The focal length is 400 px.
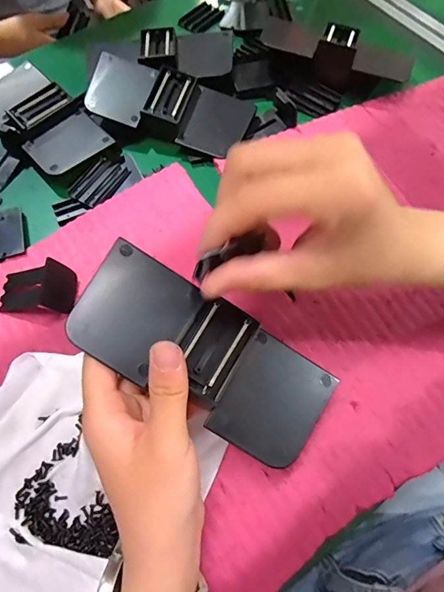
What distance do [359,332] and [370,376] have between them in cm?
3.6

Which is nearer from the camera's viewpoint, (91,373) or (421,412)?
(91,373)

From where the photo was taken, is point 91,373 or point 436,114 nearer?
point 91,373

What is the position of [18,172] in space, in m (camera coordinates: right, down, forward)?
(-0.203, -0.123, 0.397)

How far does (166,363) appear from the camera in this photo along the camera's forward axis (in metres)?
0.202

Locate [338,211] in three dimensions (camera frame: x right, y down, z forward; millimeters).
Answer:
(49, -36, 170)

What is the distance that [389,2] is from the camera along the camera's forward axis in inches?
20.65

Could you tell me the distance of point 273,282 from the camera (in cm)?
20.1

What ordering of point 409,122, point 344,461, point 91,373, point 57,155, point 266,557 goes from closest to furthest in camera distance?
point 91,373, point 266,557, point 344,461, point 57,155, point 409,122

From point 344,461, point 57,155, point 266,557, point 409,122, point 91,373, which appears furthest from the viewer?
point 409,122

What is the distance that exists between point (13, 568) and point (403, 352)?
0.304m

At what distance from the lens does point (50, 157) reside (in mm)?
376

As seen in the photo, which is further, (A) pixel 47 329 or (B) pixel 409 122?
(B) pixel 409 122

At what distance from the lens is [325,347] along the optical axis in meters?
0.310

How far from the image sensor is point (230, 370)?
0.233 meters

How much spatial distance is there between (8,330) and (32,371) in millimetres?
45

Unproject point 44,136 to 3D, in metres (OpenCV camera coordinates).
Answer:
(-0.172, -0.154, 0.387)

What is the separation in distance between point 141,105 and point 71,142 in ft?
0.254

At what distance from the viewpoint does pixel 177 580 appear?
0.189 m

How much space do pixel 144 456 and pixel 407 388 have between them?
0.666ft

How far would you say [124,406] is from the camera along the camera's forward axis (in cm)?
21.2

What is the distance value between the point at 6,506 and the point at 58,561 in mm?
50

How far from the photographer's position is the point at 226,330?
0.783ft
